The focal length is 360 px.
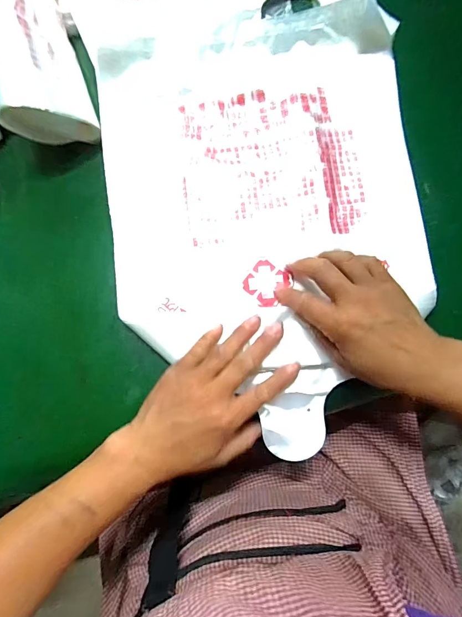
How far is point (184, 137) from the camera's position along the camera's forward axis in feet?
1.236

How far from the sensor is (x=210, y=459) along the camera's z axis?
303mm

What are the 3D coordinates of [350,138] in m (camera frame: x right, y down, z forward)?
(0.119, -0.168, 0.369)

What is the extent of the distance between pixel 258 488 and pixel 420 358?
253 millimetres

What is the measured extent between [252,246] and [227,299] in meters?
0.057

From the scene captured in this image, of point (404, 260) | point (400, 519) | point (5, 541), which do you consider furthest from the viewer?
point (400, 519)

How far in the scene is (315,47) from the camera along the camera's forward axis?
37.9cm

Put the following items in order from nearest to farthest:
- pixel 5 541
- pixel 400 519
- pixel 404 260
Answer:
pixel 5 541 → pixel 404 260 → pixel 400 519

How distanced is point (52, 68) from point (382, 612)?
20.10 inches

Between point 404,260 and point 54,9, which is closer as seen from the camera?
point 404,260

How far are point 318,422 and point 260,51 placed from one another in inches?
14.48

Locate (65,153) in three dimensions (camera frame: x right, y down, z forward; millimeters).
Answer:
(-182, -170, 414)

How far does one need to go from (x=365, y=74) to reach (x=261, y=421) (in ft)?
1.167

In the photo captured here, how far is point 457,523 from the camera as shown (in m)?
0.896

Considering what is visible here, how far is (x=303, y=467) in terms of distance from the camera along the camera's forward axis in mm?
418

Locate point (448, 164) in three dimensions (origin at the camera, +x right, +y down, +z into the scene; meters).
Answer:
(0.304, -0.200, 0.515)

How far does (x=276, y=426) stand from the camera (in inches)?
12.41

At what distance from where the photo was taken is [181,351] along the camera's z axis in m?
0.328

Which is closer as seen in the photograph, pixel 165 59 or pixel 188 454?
pixel 188 454

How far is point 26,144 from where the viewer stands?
1.401 feet

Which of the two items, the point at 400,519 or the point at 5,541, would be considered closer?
the point at 5,541

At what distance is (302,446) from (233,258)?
0.184m

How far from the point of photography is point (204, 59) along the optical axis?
1.253 ft
